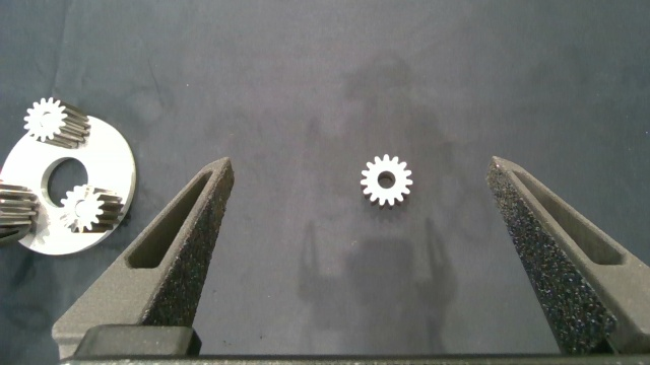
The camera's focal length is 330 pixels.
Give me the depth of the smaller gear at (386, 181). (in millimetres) 284 mm
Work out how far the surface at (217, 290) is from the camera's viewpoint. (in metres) 0.29 m
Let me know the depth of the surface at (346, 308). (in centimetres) 28 cm
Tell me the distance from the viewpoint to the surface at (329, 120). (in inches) 12 in
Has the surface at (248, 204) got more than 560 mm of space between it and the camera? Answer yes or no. no
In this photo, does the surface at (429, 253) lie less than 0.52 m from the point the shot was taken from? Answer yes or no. yes
